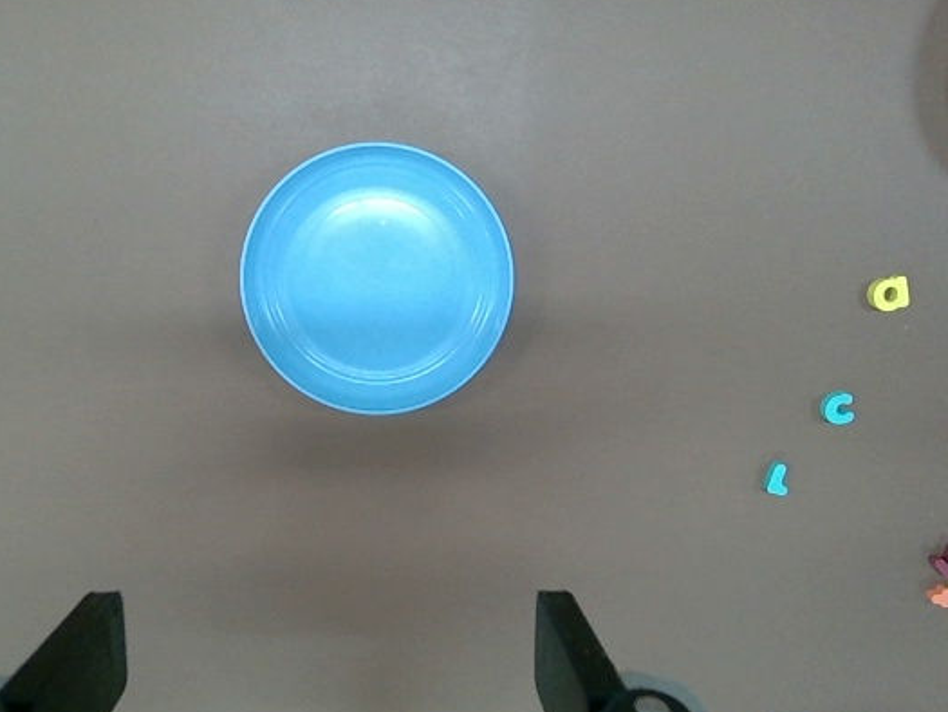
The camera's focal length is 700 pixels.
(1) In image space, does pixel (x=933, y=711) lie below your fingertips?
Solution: yes
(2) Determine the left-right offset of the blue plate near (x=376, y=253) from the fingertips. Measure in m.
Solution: 0.010 right
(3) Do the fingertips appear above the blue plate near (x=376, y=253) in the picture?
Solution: no
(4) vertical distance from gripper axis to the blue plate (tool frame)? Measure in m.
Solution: 0.096 up
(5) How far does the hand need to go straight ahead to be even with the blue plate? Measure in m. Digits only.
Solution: 0.365
